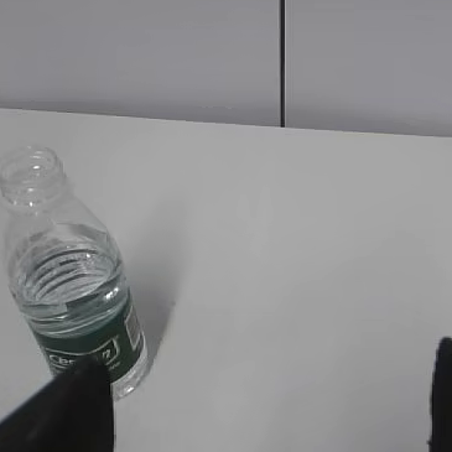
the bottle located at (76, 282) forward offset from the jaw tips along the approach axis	18.6 cm
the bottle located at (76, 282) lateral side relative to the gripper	left
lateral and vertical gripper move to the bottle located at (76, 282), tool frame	9.9 cm to the left and 7.2 cm down
